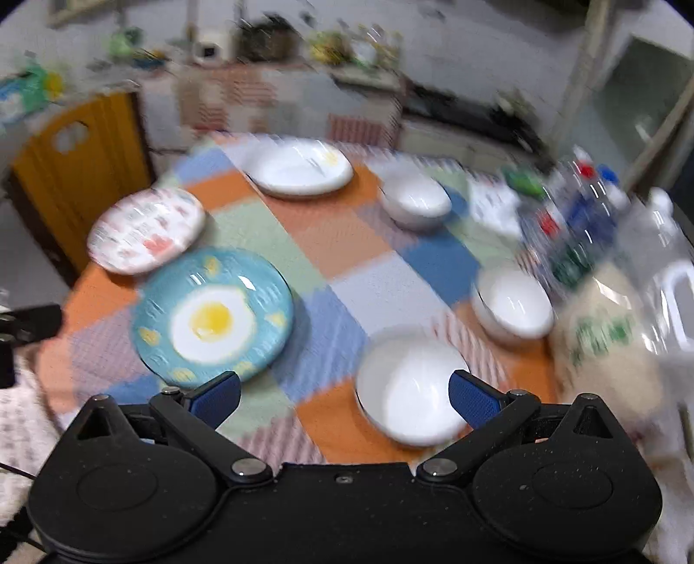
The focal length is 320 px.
Q: Please compute the straight-line distance between pixel (439,110) and pixel (564,324). Answer in centimeters. Format: JSON
A: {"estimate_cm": 128.8}
Q: Where in the image do you see the large jug, and how far from the camera (in centimeters)? Format: JSON
A: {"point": [607, 330], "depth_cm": 26.0}
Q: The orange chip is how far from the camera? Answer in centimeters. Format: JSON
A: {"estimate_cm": null}
Q: Who's farther from the camera here, the teal fried-egg plate or pixel (260,62)? Format: JSON
A: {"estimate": "pixel (260,62)"}
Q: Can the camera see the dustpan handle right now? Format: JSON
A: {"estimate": false}
Q: I need to know which of pixel (131,226) and pixel (462,70) is farther from the camera. Format: JSON
A: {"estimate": "pixel (462,70)"}
